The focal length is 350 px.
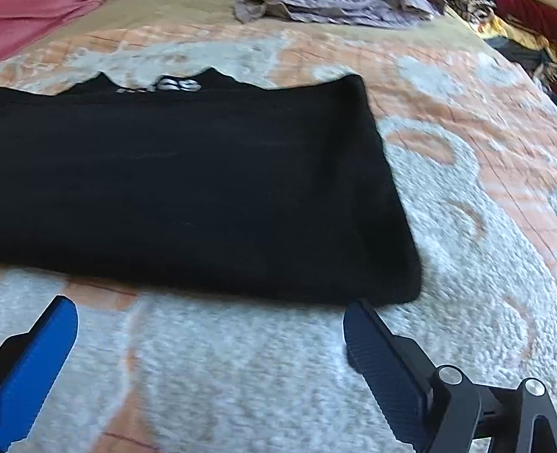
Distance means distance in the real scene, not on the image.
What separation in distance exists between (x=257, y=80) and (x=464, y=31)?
682 millimetres

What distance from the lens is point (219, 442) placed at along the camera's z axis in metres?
0.12

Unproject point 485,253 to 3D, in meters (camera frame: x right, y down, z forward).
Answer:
(0.136, 0.019, 0.196)

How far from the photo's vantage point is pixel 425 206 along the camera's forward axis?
23.1cm

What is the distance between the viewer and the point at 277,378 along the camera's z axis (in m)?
0.14

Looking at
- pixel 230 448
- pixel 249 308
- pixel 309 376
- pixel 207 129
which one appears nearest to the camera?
pixel 230 448

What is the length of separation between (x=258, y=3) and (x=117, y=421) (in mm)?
835

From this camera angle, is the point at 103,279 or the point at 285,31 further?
the point at 285,31

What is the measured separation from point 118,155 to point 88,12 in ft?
3.47

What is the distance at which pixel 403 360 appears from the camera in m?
0.08

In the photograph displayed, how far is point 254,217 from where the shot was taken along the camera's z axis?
7.98 inches

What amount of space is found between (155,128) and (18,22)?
2.575 ft

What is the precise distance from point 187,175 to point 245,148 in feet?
0.17

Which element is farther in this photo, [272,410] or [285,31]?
[285,31]

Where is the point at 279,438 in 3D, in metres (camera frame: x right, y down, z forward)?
(0.004, 0.086, 0.123)

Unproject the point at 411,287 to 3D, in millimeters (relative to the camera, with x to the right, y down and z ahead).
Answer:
(70, 32, 171)

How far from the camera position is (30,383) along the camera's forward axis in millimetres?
66

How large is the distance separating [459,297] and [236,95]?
0.26 metres

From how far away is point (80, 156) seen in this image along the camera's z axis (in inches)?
8.85

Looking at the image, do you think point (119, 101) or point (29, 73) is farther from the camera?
point (29, 73)

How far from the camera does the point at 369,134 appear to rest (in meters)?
0.24

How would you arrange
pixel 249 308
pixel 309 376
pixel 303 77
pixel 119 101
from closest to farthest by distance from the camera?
pixel 309 376 → pixel 249 308 → pixel 119 101 → pixel 303 77

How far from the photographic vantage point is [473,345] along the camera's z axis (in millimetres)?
150
